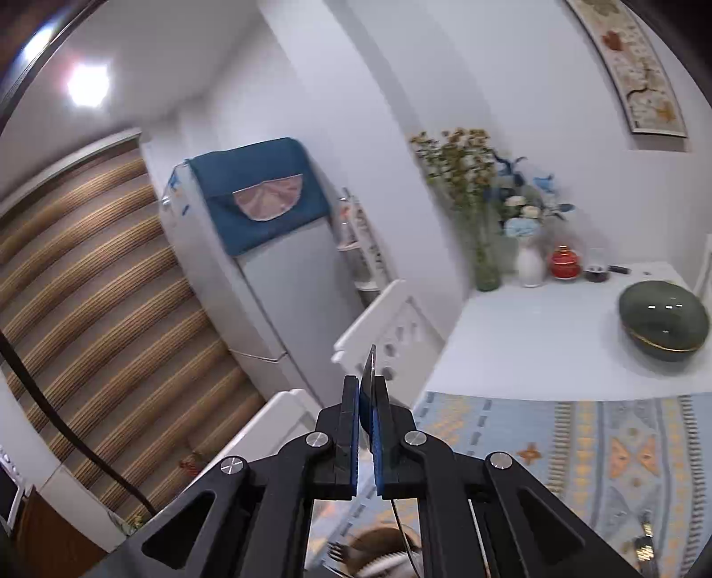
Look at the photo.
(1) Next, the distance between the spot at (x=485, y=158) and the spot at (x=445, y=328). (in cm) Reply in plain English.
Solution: Estimated: 58.2 centimetres.
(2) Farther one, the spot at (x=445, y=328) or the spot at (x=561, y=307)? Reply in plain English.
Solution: Looks like the spot at (x=445, y=328).
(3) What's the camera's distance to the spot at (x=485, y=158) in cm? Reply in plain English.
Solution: The camera is 65.1 centimetres from the spot at (x=485, y=158).
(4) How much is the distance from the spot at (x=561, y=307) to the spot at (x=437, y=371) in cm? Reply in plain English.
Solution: Close to 40.0 centimetres.
